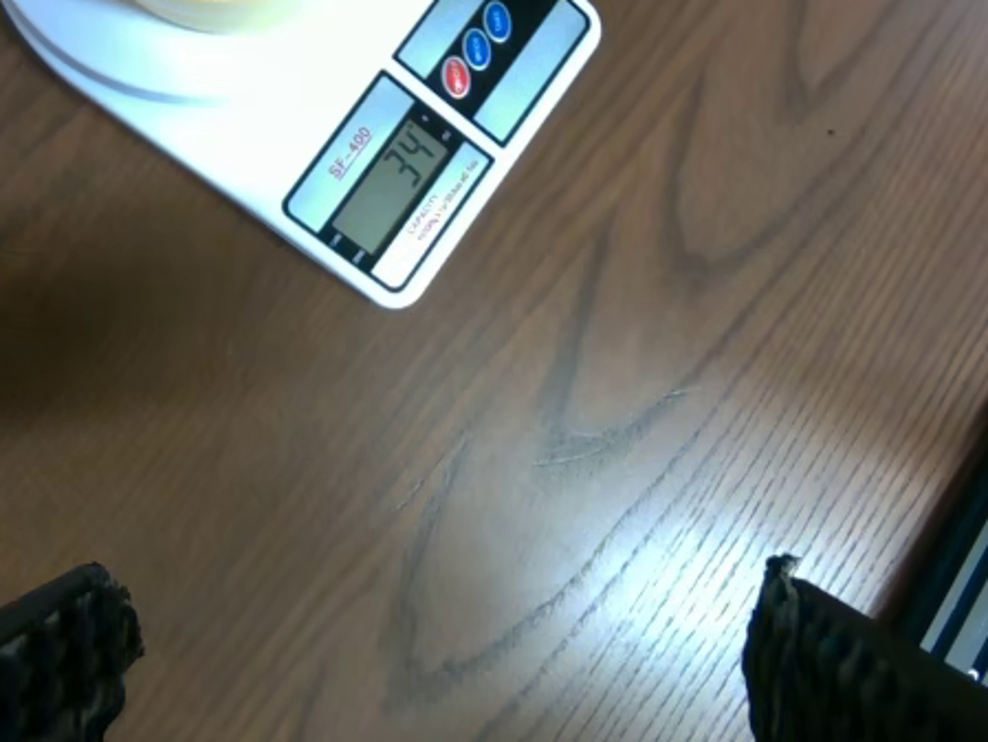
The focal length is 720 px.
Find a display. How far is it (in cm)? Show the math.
Position in the image: (410, 157)
Endpoints: (352, 240), (428, 135)
Apparent size = sqrt((428 - 352)^2 + (240 - 135)^2) = 130 px
True size: about 5.1 cm
Distance = focal length * true size / apparent size = 720 * 5.1 / 130 = 28.2 cm
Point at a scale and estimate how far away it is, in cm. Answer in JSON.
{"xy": [357, 117], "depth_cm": 27.1}
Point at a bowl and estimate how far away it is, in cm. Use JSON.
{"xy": [254, 9], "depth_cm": 22.1}
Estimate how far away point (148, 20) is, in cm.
24.6
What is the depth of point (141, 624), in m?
0.272
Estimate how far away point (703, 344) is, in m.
0.309
